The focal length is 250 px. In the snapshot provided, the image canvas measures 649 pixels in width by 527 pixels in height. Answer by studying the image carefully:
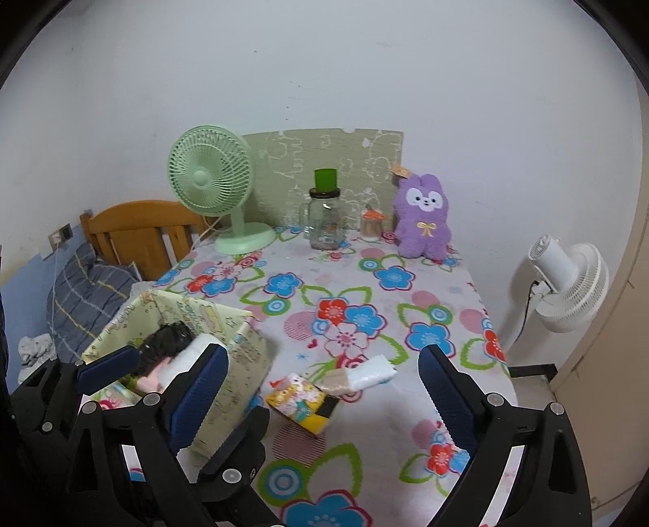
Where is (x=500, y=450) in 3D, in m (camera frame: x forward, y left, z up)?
(0.042, -0.048, -0.047)

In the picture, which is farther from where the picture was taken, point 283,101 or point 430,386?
point 283,101

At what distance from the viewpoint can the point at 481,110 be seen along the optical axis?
17.49 inches

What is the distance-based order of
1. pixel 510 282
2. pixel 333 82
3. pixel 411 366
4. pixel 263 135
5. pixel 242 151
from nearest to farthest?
pixel 411 366 < pixel 242 151 < pixel 333 82 < pixel 263 135 < pixel 510 282

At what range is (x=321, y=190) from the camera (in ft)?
1.759

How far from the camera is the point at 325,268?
0.532m

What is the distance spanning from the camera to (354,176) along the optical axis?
631 millimetres

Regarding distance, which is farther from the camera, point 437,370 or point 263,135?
point 263,135

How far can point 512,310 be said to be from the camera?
0.744 metres

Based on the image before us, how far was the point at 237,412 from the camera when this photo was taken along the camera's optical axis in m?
0.238

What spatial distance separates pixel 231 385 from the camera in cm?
22.6

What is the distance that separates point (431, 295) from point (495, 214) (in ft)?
1.318

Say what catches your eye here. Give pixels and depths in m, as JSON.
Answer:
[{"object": "purple plush", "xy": [422, 219], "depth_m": 0.530}, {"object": "colourful packet", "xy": [300, 403], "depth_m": 0.251}, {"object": "white roll", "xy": [373, 373], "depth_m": 0.288}]

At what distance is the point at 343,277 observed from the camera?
0.502 m

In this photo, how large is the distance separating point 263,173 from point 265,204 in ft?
0.320

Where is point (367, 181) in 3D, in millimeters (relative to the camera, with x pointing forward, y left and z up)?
(631, -120, 259)

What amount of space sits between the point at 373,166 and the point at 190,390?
25.73 inches

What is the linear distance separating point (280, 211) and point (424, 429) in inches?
26.21
